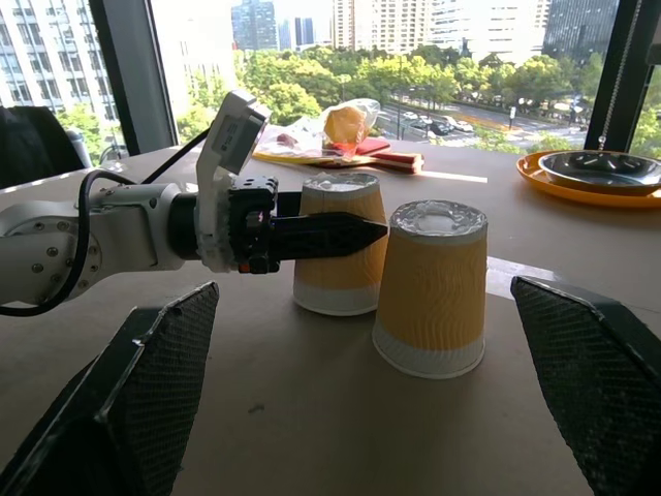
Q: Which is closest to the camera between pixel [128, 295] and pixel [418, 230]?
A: pixel [418, 230]
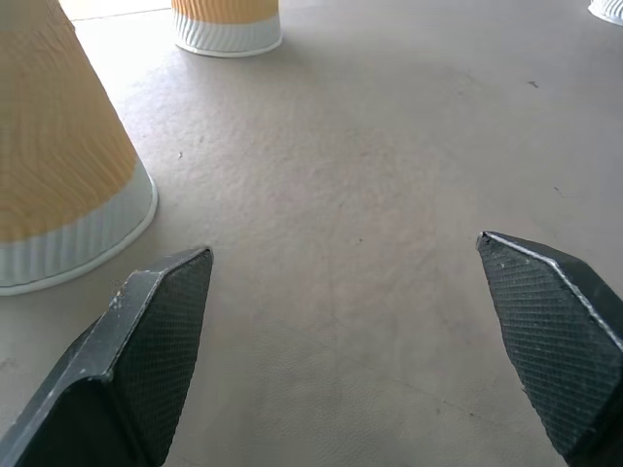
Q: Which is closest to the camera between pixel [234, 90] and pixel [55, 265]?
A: pixel [55, 265]
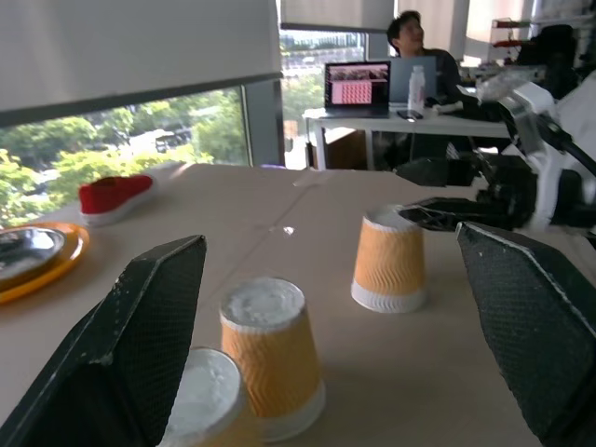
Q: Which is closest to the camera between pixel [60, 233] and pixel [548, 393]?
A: pixel [548, 393]
